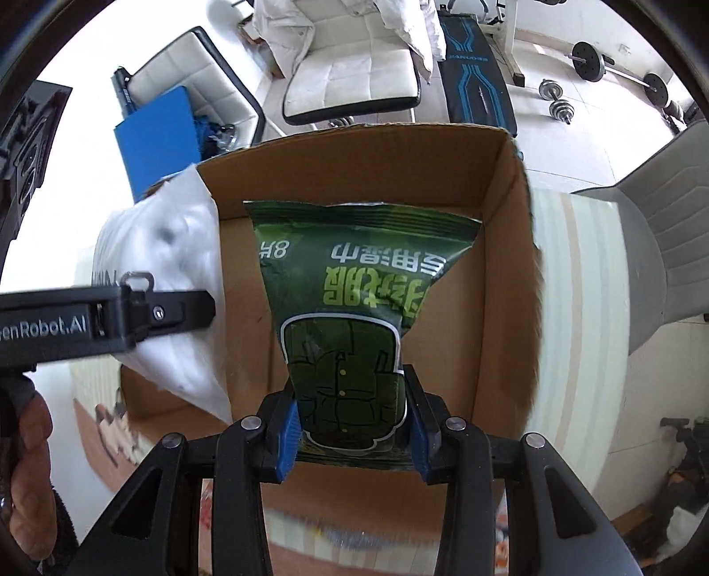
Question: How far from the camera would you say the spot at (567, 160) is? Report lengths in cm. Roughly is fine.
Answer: 78 centimetres

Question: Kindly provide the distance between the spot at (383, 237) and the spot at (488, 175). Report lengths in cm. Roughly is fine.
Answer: 14 centimetres

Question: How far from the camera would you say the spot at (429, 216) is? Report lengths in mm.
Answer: 81 millimetres

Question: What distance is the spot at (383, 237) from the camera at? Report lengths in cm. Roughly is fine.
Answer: 8 centimetres

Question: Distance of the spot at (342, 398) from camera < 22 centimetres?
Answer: yep

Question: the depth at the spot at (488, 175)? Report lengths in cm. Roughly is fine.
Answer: 17 centimetres

